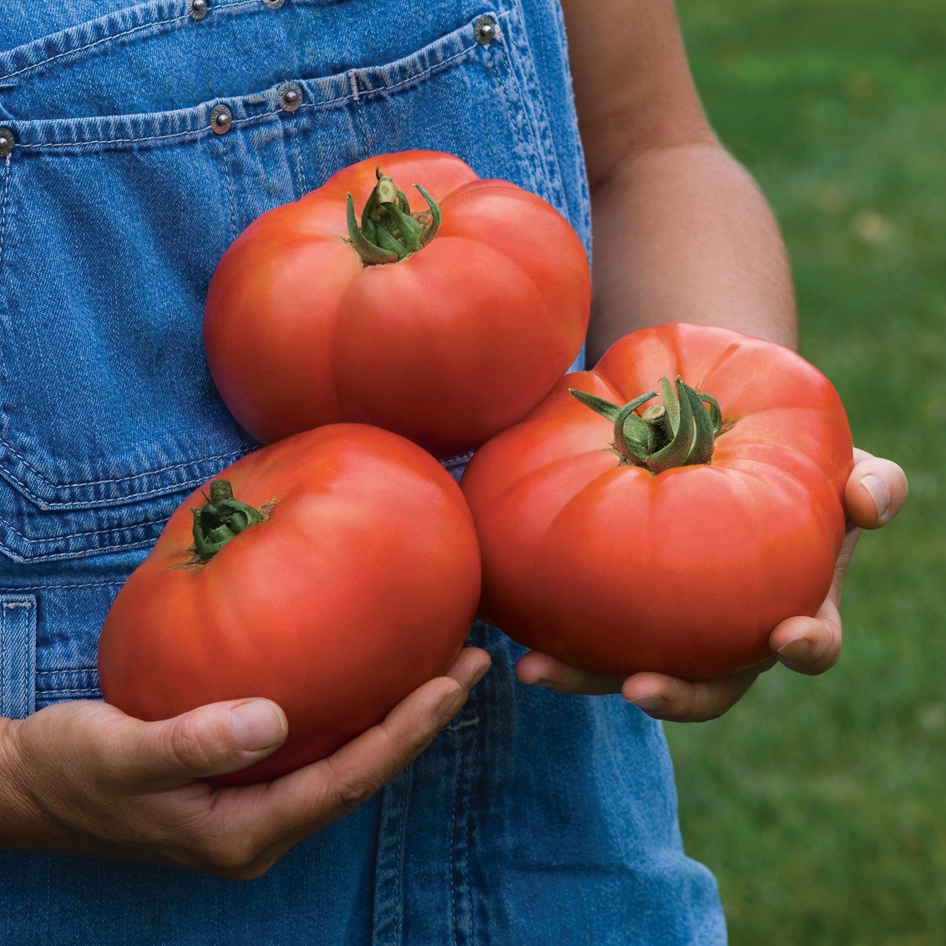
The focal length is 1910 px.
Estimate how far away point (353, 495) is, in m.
0.56
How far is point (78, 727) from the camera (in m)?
0.57
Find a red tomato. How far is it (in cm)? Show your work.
Position in the image: (668, 523)
Edges: (483, 605), (844, 412)
Apparent size = sqrt((844 - 483)^2 + (605 - 412)^2) = 409 px
Physical size: about 12.5 cm
Distance from the camera = focal length * physical size / apparent size = 1910 * 12.5 / 409 = 58.4 cm
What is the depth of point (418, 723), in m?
0.57
